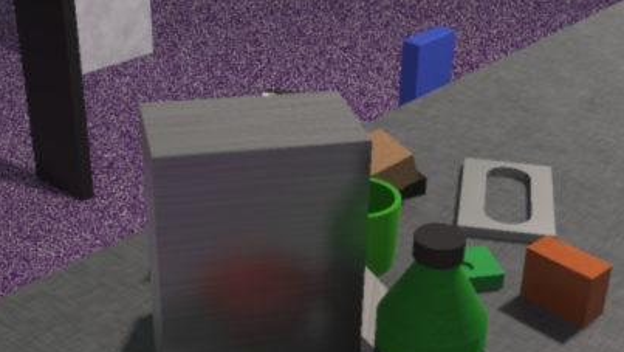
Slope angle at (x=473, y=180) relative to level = 0 deg
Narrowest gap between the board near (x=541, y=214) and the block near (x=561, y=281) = 6.6 cm
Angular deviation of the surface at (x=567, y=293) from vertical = 0 deg
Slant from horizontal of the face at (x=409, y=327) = 60 deg
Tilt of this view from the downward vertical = 63 deg
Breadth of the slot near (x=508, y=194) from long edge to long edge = 4.6 cm
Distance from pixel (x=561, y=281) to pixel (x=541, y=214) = 15.2 cm
